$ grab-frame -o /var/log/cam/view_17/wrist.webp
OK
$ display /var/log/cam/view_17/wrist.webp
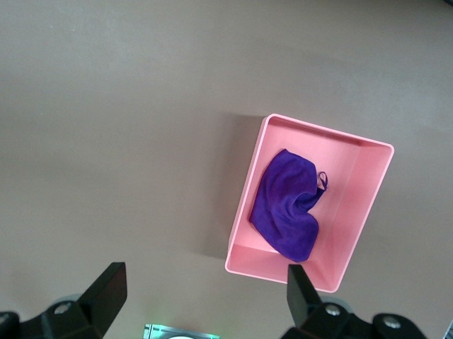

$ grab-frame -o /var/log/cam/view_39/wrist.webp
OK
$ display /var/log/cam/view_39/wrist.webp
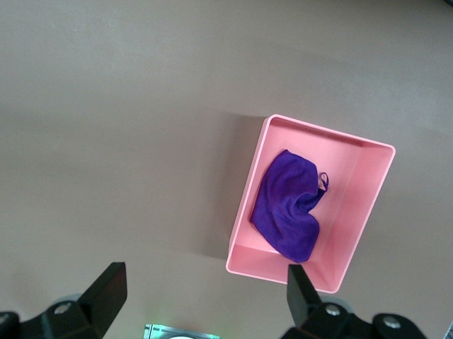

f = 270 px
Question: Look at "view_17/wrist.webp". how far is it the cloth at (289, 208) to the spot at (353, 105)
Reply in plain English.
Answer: Straight line: 9.9 inches.

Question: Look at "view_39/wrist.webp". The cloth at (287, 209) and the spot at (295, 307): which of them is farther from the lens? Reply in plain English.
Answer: The cloth at (287, 209), it's more distant.

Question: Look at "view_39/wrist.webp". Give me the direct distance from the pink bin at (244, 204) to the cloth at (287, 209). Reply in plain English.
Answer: ~4.5 inches

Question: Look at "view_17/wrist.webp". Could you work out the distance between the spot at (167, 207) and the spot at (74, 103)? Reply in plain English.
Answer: Looks like 11.4 inches.

